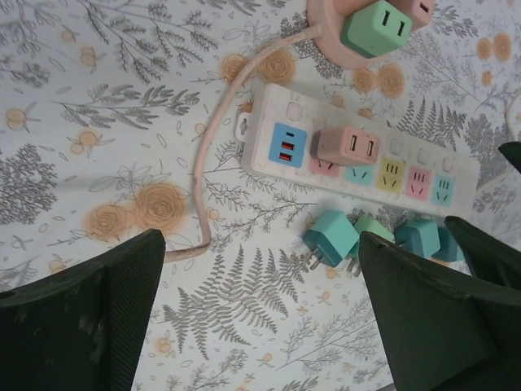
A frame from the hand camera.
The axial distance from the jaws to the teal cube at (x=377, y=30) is 19.3 cm.
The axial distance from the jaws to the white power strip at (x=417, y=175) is 16.3 cm.
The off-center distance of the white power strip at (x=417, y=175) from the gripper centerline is 17.3 cm to the right.
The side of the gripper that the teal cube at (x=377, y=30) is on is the right.
